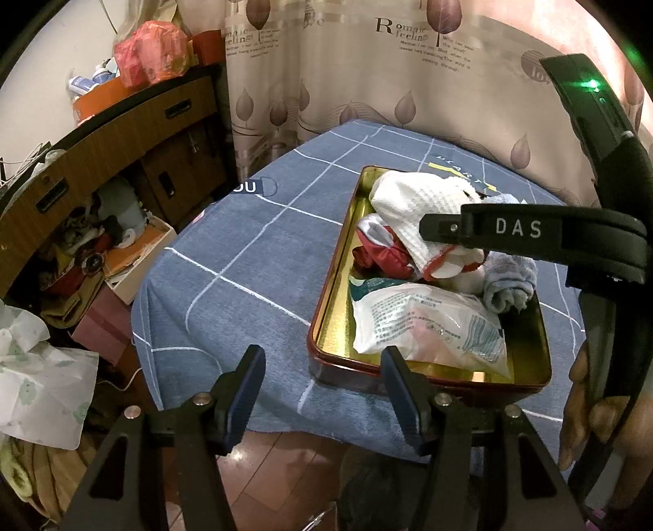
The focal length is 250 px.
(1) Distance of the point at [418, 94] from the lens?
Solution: 414mm
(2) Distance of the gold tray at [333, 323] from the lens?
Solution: 190mm
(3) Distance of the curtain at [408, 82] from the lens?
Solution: 402mm
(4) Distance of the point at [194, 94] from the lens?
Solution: 513mm
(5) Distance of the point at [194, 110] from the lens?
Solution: 547mm
